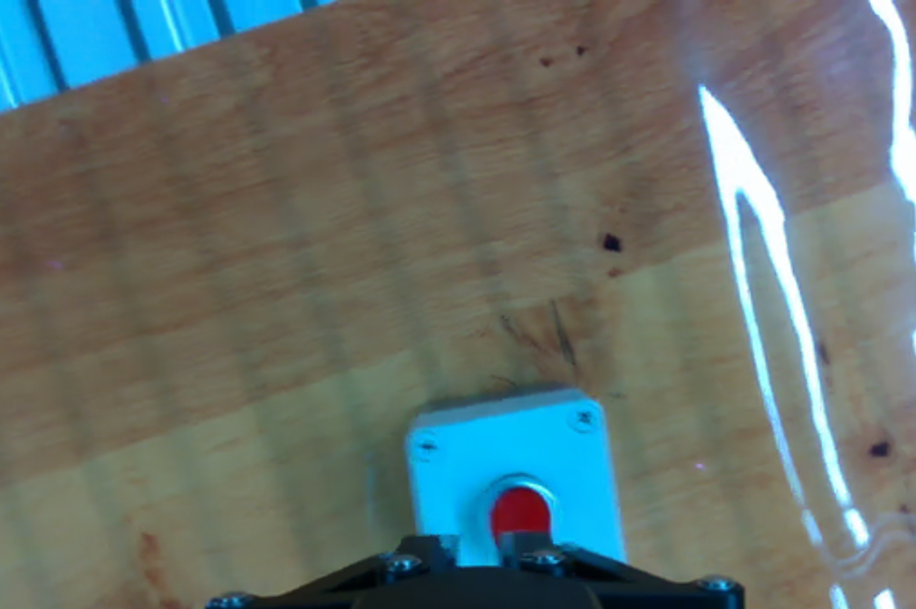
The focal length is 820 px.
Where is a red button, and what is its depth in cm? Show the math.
Pixel: (519, 515)
Edge pixels: (489, 517), (548, 507)
Apparent size = sqrt((548 - 489)^2 + (517 - 507)^2) = 60 px
Physical size ≈ 2.2 cm
Depth = focal length * physical size / apparent size = 820 * 2.2 / 60 = 30.1 cm
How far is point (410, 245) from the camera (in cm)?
38.6
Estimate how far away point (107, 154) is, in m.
0.376
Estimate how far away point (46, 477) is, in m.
0.379
